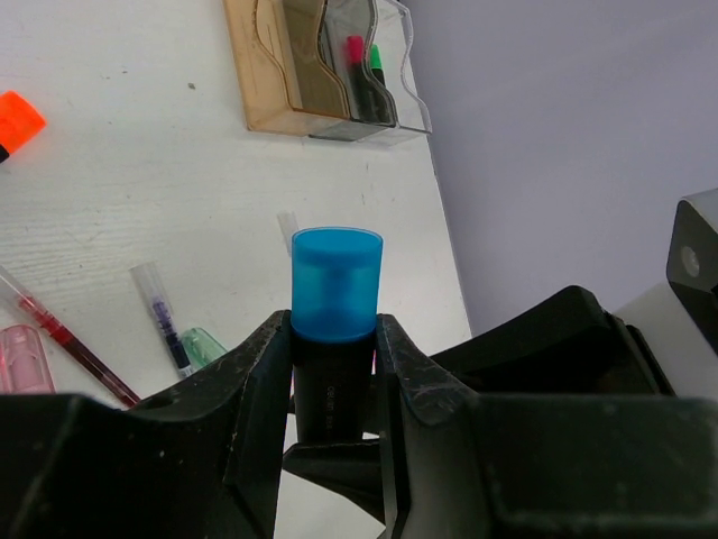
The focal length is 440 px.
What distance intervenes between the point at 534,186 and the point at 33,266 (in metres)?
0.61

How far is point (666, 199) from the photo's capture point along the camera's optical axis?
1.816 feet

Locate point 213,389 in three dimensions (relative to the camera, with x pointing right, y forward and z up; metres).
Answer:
(-0.025, 0.082, -0.021)

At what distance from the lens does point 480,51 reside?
65.1 cm

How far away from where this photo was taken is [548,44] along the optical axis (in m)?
0.60

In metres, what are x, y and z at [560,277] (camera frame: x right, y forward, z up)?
(0.312, 0.651, -0.006)

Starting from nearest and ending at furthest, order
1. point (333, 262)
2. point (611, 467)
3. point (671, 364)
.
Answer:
point (611, 467), point (333, 262), point (671, 364)

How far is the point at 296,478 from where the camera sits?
1.334 feet

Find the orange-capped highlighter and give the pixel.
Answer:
(16,121)

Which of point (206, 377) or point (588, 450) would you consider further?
point (206, 377)

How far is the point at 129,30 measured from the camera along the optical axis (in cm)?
33.9

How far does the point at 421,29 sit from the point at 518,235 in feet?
1.19

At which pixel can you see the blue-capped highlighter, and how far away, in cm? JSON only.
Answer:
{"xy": [336, 286], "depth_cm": 12.5}

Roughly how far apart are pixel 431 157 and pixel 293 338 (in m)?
0.58

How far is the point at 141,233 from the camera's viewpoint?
328 millimetres

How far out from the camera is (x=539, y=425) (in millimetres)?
33

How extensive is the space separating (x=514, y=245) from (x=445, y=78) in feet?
0.93

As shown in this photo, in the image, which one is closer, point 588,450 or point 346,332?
point 588,450

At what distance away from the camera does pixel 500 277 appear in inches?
27.82
